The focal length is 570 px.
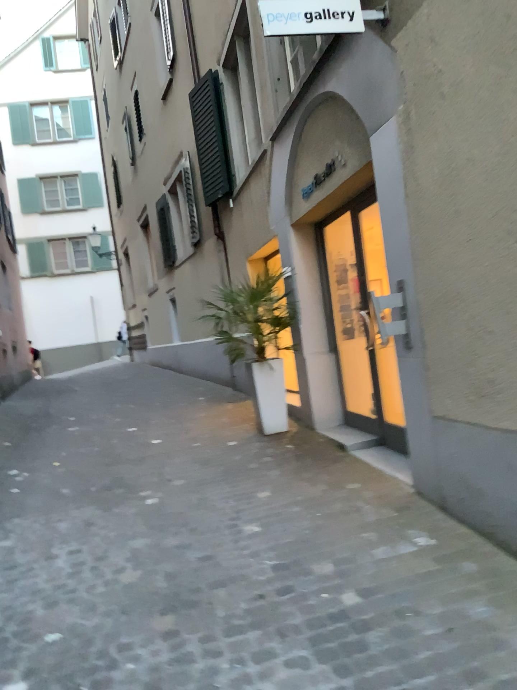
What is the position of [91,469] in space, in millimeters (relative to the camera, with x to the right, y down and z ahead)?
(-1426, 1130, 4934)

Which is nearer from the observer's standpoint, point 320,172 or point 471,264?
point 471,264

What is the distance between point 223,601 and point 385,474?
181 cm

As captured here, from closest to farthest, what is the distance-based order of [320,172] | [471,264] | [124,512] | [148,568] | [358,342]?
[471,264]
[148,568]
[124,512]
[320,172]
[358,342]

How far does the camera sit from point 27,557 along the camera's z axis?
321 cm

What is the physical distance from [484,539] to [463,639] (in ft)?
2.51

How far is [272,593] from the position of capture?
252 centimetres

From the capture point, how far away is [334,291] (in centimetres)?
489

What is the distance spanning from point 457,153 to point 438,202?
0.88 feet

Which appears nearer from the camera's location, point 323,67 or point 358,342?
point 323,67

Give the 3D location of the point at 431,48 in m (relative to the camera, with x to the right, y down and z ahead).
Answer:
(0.82, -1.37, 2.72)

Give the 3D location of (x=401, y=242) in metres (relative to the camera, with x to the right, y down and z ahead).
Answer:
(0.82, -0.54, 3.27)

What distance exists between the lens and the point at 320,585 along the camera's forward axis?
2.55 m

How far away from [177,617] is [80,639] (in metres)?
0.39

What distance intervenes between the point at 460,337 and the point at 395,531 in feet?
3.55

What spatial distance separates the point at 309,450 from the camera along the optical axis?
4.77 metres

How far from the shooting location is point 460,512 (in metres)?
2.92

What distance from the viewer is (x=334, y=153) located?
415cm

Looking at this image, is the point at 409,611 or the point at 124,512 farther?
the point at 124,512

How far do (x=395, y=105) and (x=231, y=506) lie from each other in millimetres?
2562

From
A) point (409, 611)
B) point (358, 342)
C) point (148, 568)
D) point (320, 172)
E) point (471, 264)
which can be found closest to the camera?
point (409, 611)

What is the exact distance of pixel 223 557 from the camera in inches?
115

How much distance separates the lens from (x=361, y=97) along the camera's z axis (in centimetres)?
349
